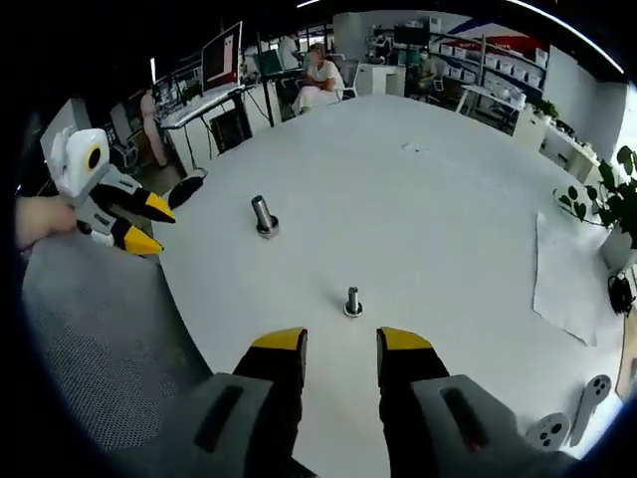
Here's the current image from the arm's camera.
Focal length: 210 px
The photo places the surface at column 348, row 81 at a depth of 201.1 cm.
The thin stud located at column 352, row 302 appears at a camera distance of 20.8 cm.
Ranking the surface at column 305, row 204 and the surface at column 495, row 122 by depth, the farther comes out as the surface at column 495, row 122.
The surface at column 355, row 227 appears at a camera distance of 31.8 cm.
Of the surface at column 453, row 259 and the surface at column 396, row 79, the camera is farther from the surface at column 396, row 79.
